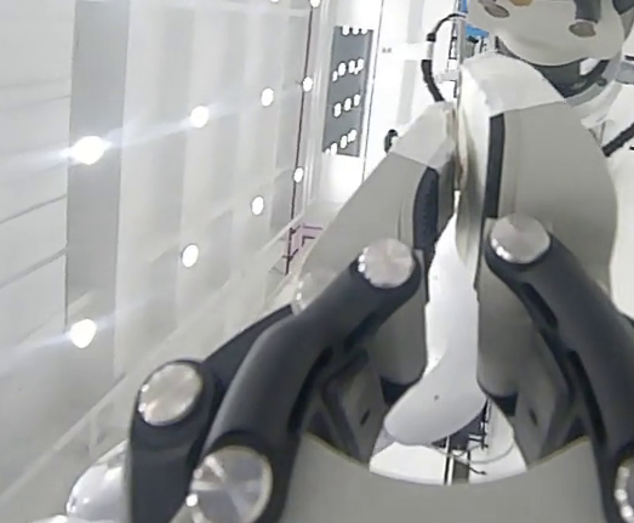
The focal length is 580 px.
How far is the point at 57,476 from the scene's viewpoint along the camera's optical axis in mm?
4659

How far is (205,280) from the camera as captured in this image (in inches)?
231.63

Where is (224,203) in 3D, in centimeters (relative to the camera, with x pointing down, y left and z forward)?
(-55.2, 80.9, 579.9)

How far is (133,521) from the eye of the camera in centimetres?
7.8

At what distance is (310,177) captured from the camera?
6759mm

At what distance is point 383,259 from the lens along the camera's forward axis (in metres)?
0.089

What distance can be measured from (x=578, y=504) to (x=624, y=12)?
0.215 meters

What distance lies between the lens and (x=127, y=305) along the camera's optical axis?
494.3cm

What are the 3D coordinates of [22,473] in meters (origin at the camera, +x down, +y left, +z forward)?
(1.311, 1.825, 4.428)

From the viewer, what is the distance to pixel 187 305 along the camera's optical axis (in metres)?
5.688

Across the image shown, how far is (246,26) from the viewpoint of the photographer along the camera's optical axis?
17.657 ft

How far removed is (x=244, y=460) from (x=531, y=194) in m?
0.059

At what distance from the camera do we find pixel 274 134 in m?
6.213

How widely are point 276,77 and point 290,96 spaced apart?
16.93 inches

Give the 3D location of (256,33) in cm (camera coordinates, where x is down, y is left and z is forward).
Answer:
(-216.9, 57.2, 550.6)

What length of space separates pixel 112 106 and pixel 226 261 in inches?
85.07
